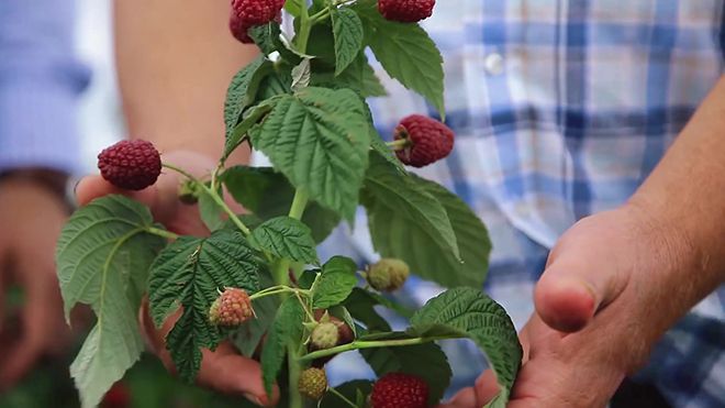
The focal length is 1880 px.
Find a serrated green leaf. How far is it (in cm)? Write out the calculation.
Pixel: (198, 290)
Edge pixels: (174, 363), (222, 230)
Apparent span = sqrt((222 - 174)^2 + (363 - 230)^2) = 141 px
Physical span: about 5.0 cm
Distance = focal length * physical span / apparent span = 1880 * 5.0 / 141 = 66.7 cm
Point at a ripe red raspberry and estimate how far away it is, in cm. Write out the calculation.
Pixel: (131, 164)
Edge pixels: (98, 164), (160, 165)
Apparent span = sqrt((160 - 98)^2 + (165 - 164)^2) = 62 px
Physical span: about 2.3 cm
Distance = focal length * physical span / apparent span = 1880 * 2.3 / 62 = 69.7 cm
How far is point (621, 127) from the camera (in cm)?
89.0
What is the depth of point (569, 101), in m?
0.899
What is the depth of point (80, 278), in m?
0.700
